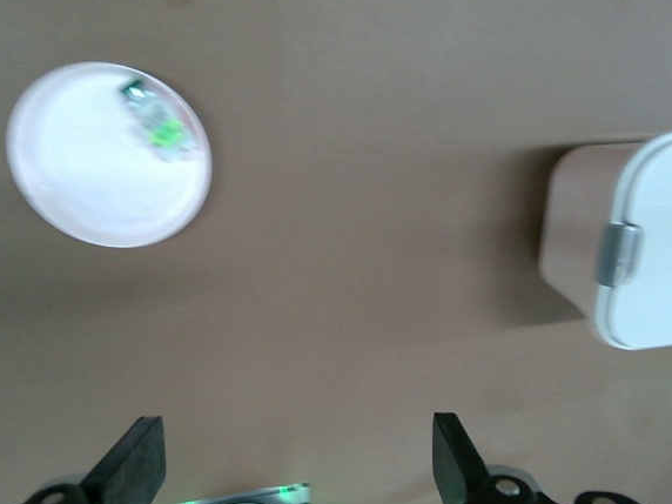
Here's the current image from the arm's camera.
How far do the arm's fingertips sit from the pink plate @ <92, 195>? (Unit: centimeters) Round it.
42 centimetres
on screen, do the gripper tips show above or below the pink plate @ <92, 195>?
below
